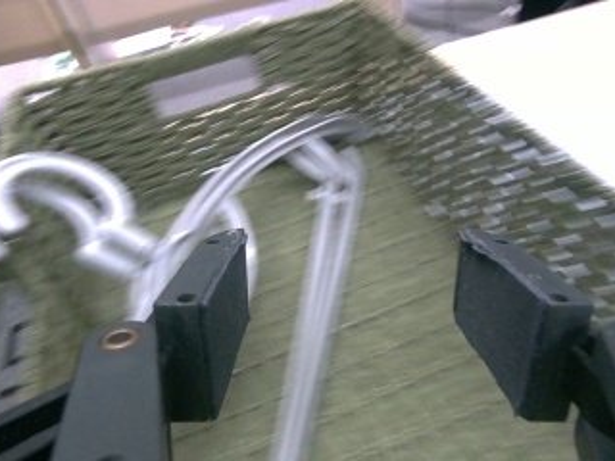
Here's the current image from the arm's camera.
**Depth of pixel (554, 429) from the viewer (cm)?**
20.6 cm

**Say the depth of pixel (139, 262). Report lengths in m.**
0.216 m

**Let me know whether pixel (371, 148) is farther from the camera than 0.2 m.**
Yes

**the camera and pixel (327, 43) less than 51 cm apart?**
Yes

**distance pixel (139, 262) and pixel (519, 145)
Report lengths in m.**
0.198 m

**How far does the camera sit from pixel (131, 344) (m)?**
0.066 m

